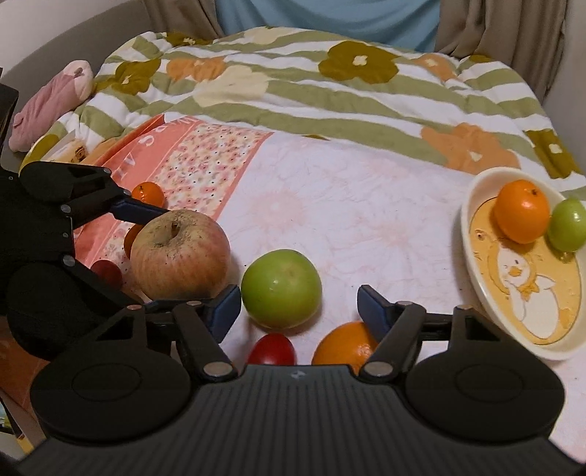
Which way would a fan aimed from the green apple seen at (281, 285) at the orange seen at (522, 207) push the air, left or right as seen by the camera? right
With the camera turning leftward, would whatever is at the centre of the current view leave the shot earlier or later than the orange seen at (522, 207)? later
